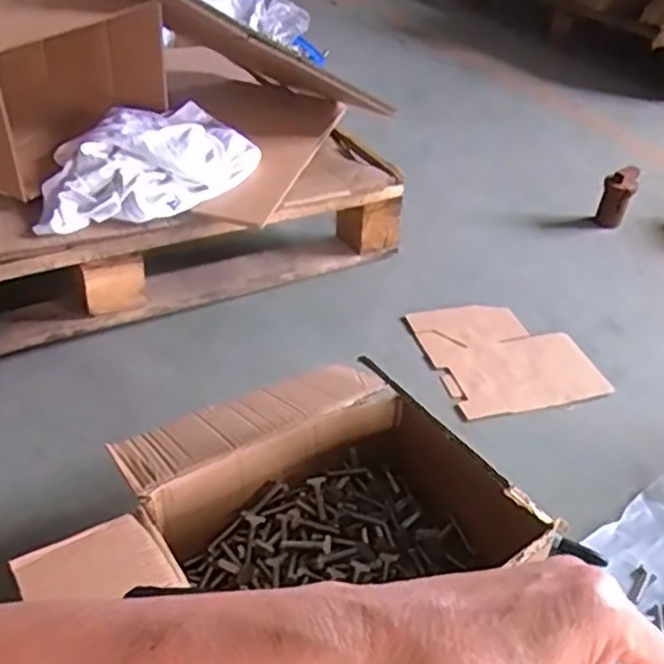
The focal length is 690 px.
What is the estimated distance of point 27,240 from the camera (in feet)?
3.275

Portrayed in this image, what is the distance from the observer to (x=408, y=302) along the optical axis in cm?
125.5

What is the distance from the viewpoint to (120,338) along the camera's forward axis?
113.0 centimetres

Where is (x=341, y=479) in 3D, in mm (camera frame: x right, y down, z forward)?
(11, 173, 813)

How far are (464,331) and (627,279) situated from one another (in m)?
0.385

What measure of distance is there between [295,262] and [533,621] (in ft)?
3.674

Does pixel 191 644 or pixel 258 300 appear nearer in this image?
pixel 191 644

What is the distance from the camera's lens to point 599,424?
40.49 inches

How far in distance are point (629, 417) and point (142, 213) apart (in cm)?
79.3

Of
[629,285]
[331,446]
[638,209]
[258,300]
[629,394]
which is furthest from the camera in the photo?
[638,209]

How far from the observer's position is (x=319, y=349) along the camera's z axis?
1118 millimetres

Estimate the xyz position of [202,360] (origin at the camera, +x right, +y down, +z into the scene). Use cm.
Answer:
(-19.8, 4.4, 105.9)

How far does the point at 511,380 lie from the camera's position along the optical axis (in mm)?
1104

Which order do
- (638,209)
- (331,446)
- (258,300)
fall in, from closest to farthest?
(331,446) < (258,300) < (638,209)

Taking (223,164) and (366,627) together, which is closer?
(366,627)

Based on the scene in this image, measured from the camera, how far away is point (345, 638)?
0.217 metres

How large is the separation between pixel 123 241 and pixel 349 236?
0.460 metres

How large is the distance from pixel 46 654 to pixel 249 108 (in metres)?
1.495

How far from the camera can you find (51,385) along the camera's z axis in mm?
1042

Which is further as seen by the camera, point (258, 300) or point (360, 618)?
point (258, 300)

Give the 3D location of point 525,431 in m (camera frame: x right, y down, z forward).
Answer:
(0.282, 0.145, 1.012)

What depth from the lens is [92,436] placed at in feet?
3.125

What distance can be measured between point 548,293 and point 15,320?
93.8 centimetres
